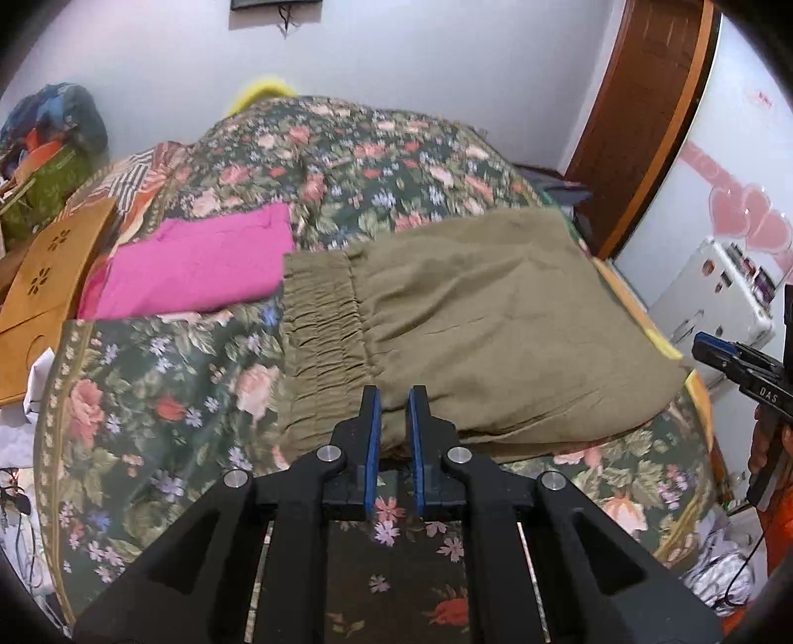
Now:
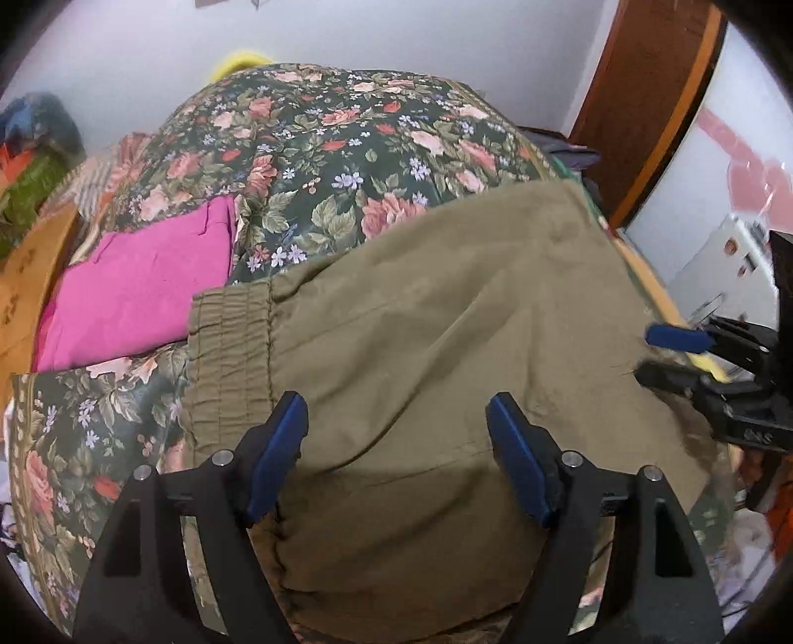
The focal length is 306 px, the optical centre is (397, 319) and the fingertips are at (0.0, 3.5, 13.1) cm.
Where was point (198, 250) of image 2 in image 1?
[263, 239]
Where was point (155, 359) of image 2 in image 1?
[229, 310]
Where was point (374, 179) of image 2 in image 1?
[403, 200]
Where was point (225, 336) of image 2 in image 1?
[317, 276]
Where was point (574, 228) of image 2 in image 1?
[554, 242]
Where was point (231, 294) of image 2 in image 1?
[314, 256]
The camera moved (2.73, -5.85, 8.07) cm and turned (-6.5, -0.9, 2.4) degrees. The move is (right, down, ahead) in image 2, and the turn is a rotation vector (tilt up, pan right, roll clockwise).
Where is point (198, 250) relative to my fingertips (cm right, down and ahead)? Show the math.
In image 1: (263, 239)
Lens distortion: too large to triangulate
Depth ≈ 22.2 cm
Right of the camera ≈ -17.6 cm
Down from the camera ≈ -6.0 cm
Offset = (right, down, depth) - fingertips = (-17.6, -6.0, 22.2) - (0.0, 3.5, 13.1) = (-17.6, -9.5, 9.1) cm
Would closing now pinch that exact spot? no
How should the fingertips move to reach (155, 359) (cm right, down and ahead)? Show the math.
In image 1: (229, 310)
Lens distortion: too large to triangulate
Depth ≈ 16.9 cm
Right of the camera ≈ -17.7 cm
Down from the camera ≈ 3.0 cm
Offset = (right, down, depth) - fingertips = (-17.7, 3.0, 16.9) - (0.0, 3.5, 13.1) = (-17.7, -0.5, 3.8) cm
Would closing now pinch that exact spot? no
